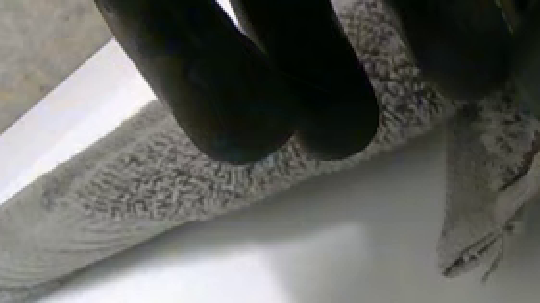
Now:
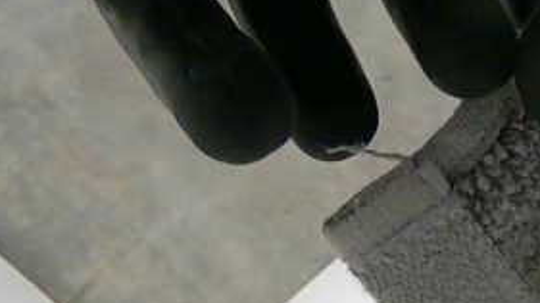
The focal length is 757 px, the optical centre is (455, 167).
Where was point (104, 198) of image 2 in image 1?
out of view
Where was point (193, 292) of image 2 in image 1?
out of view
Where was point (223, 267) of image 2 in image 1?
out of view
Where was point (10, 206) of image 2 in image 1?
out of view
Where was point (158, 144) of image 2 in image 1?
out of view
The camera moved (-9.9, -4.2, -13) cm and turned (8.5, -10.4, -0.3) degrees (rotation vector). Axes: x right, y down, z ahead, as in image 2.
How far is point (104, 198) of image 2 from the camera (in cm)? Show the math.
In image 1: out of view, so can't triangulate
Estimated depth ≈ 66.4 cm
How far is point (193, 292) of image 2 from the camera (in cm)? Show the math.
In image 1: out of view, so can't triangulate
Estimated depth ≈ 70.2 cm
